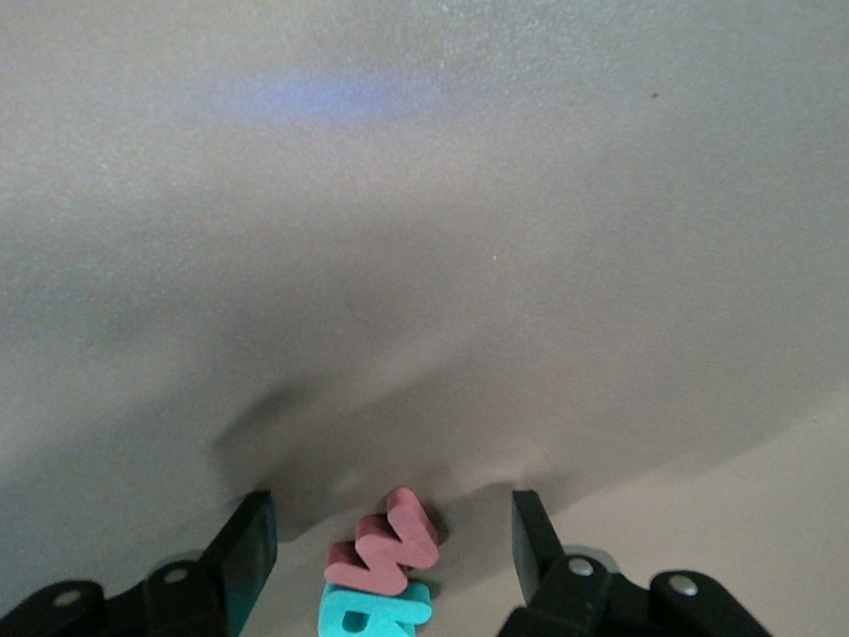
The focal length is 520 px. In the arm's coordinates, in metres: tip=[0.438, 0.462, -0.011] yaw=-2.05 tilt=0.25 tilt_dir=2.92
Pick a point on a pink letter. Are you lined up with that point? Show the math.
Pink letter: at (385, 548)
Going straight down, the gripper lands at: (393, 507)
Error right in the picture ≈ -0.003 m
Error up in the picture ≈ -0.003 m
Picture right, in the arm's axes = (cos(yaw), sin(yaw)) = (cos(-2.05), sin(-2.05)) = (-0.461, -0.887)
Picture up, in the arm's axes = (-sin(yaw), cos(yaw)) = (0.887, -0.461)
Move = error right * picture right + error up * picture up = -0.003 * (-0.461, -0.887) + (-0.003) * (0.887, -0.461) = (-0.001, 0.004) m
Target = tip + move = (0.438, 0.462) + (-0.001, 0.004) = (0.437, 0.466) m
Length of the move = sqrt((-0.001)^2 + 0.004^2) = 0.004 m
Lined up (within 0.02 m)? 0.004 < 0.02, so yes
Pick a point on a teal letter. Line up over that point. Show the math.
Teal letter: at (374, 608)
Going straight down, the gripper lands at: (393, 507)
Error right in the picture ≈ -0.007 m
Error up in the picture ≈ -0.026 m
Picture right, in the arm's axes = (cos(yaw), sin(yaw)) = (cos(-2.05), sin(-2.05)) = (-0.461, -0.887)
Picture up, in the arm's axes = (-sin(yaw), cos(yaw)) = (0.887, -0.461)
Move = error right * picture right + error up * picture up = -0.007 * (-0.461, -0.887) + (-0.026) * (0.887, -0.461) = (-0.020, 0.018) m
Target = tip + move = (0.438, 0.462) + (-0.020, 0.018) = (0.418, 0.480) m
Length of the move = sqrt((-0.020)^2 + 0.018^2) = 0.027 m
Lined up before moving (within 0.02 m)? 0.027 >= 0.02, so no
